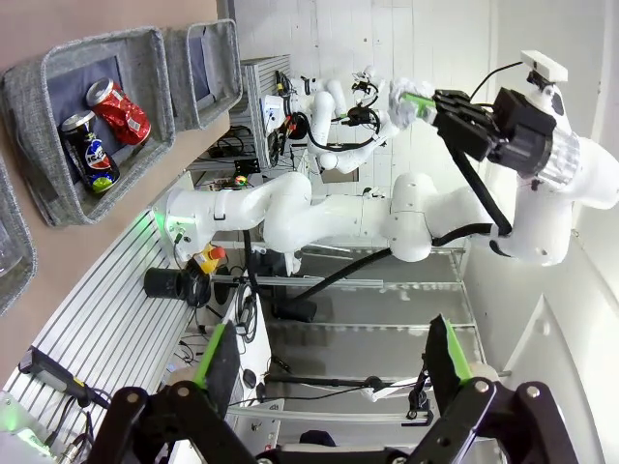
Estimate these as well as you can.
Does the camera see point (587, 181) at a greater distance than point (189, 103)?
no
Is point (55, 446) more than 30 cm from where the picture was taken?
yes
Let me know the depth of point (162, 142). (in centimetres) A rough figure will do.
57 cm
